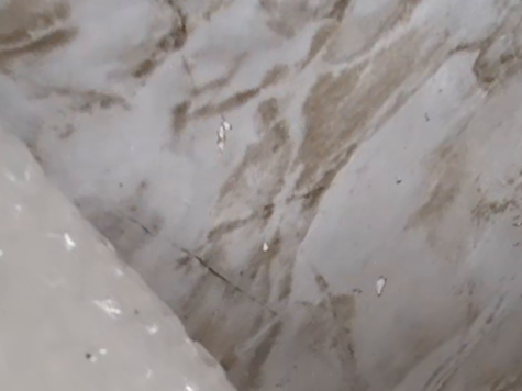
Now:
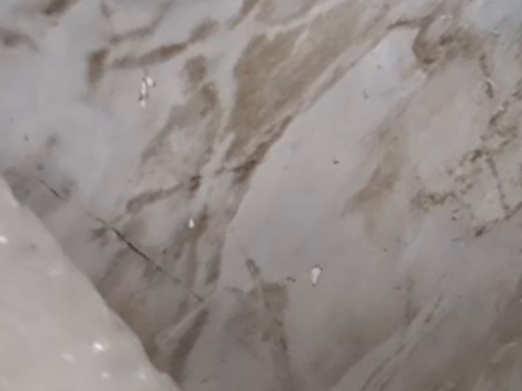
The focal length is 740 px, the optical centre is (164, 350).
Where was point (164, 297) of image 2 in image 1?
[241, 313]
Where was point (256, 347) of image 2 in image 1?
[325, 353]
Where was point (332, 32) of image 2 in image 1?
[394, 63]
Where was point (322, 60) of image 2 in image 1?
[385, 90]
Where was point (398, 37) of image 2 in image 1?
[458, 61]
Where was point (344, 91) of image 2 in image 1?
[406, 116]
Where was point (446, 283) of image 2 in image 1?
[507, 285]
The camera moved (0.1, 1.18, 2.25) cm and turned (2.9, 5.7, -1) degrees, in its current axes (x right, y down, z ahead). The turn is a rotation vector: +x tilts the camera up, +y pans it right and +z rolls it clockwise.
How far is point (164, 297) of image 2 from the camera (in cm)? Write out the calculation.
Match in image 1: (241, 313)
Lens distortion: small
Corrected for the turn = (241, 313) rotated by (-2.9, -5.7, 1) degrees = (167, 351)
Disparity in y = 351 - 297 = 54 px
Pixels from centre = 351 - 350 = 1 px
Depth = (focal length × move down - pixels from centre × move ahead) / disparity = (740 × 1.18 - 1 × 2.25) / 54 = (873.2 - 2.25) / 54 = 870.95 / 54 = 16.1 cm
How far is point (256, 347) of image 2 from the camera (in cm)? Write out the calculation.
Match in image 1: (325, 353)
Lens distortion: small
Corrected for the turn = (325, 353) rotated by (-2.9, -5.7, 1) degrees = (249, 392)
Disparity in y = 392 - 347 = 45 px
Pixels from centre = 392 - 350 = 42 px
Depth = (focal length × move down - pixels from centre × move ahead) / disparity = (740 × 1.18 - 42 × 2.25) / 45 = (873.2 - 94.5) / 45 = 778.7 / 45 = 17.3 cm
